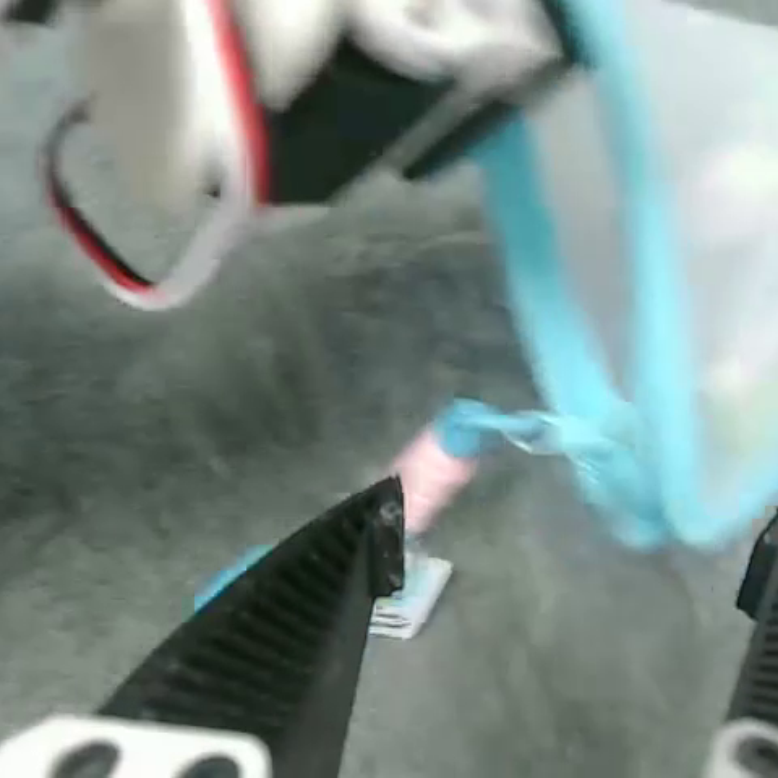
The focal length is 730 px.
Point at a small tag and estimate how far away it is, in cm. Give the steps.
Location: (401, 615)
Endpoints: (388, 635), (430, 557)
Size in the image = √((430 − 388)² + (635 − 557)²) = 89 px
Actual size ≈ 2.6 cm
Depth = focal length × actual size ÷ size in the image = 730 × 2.6 ÷ 89 = 21.3 cm
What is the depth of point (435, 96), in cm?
10.0
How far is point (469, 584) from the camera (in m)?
0.227
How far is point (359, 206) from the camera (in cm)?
23.1
